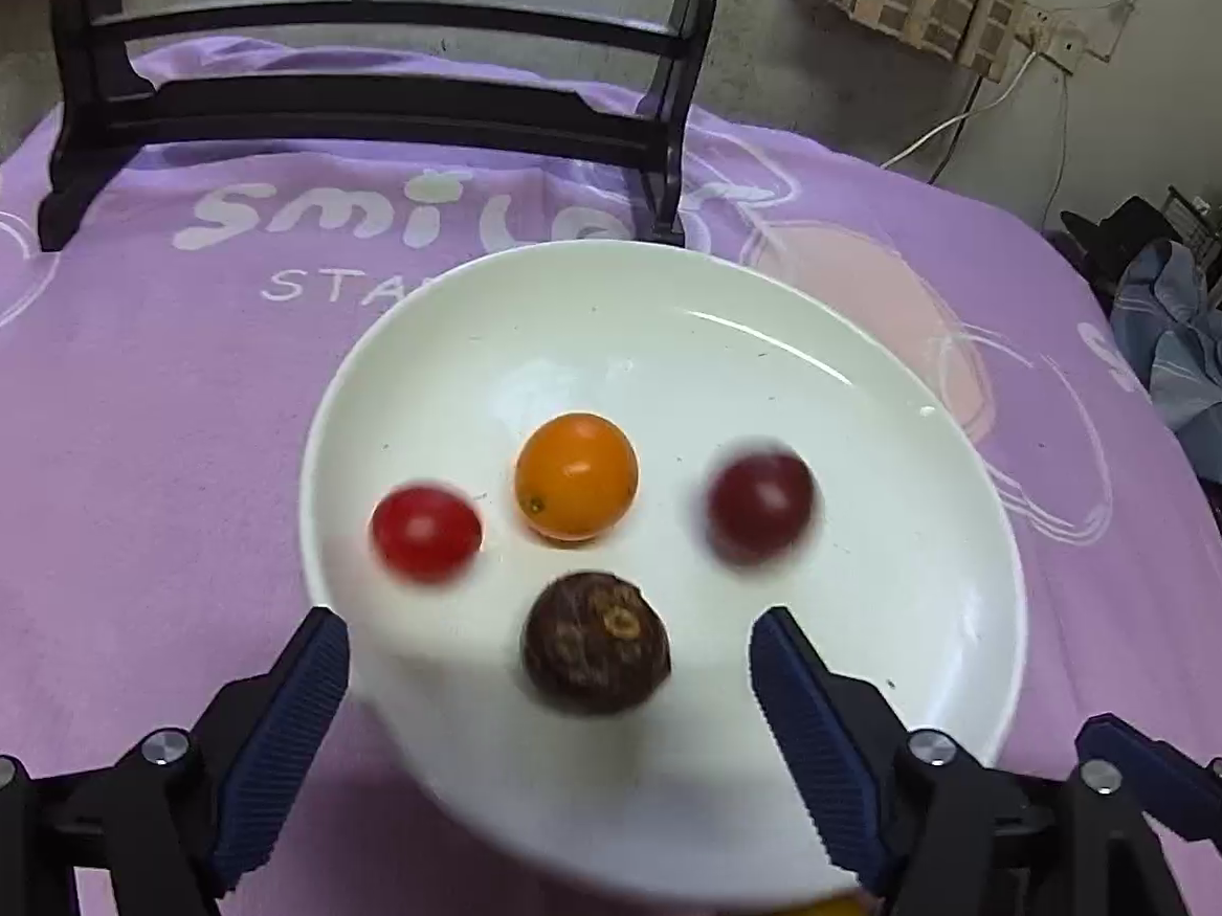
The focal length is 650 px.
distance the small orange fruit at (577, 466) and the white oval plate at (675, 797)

About 10.1 centimetres

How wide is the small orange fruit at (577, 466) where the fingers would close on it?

About 3.7 centimetres

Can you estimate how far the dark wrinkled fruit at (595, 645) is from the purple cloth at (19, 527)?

About 20.4 centimetres

